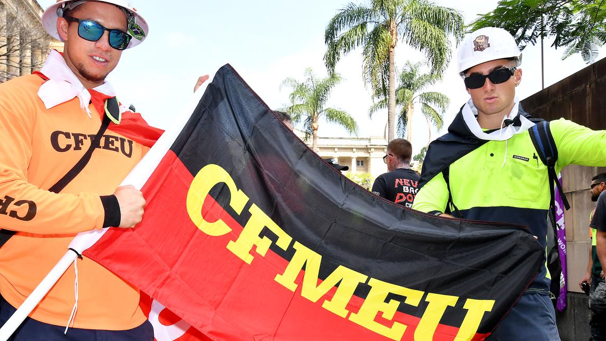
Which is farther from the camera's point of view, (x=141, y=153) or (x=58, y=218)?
(x=141, y=153)

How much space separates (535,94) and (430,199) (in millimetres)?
8424

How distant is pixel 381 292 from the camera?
2950mm

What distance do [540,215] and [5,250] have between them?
107 inches

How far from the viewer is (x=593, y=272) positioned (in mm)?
7612

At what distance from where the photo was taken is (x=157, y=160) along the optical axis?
262 centimetres

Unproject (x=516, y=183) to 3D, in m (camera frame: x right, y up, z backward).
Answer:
(1.19, -0.07, -3.17)

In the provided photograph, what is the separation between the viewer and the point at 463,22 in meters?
29.1

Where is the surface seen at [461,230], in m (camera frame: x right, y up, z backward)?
(0.86, -0.32, -3.08)

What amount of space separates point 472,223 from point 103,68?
209 cm

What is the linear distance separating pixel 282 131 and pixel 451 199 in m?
1.15

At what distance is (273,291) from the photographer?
9.08ft

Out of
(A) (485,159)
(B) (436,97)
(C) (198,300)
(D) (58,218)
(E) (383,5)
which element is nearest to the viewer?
(D) (58,218)

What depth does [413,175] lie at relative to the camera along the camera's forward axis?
7.69 metres

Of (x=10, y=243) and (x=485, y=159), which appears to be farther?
(x=485, y=159)

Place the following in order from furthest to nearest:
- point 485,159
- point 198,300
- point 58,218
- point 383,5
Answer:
1. point 383,5
2. point 485,159
3. point 198,300
4. point 58,218

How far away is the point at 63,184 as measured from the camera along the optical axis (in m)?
2.45

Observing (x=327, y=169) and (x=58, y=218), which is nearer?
(x=58, y=218)

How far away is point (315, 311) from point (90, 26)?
5.88 feet

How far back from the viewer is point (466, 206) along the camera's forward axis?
3329 millimetres

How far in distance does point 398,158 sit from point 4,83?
6.08m

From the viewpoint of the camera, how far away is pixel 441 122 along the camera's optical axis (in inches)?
1623

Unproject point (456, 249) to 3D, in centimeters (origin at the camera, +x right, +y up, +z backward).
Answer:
(83, -42, -306)
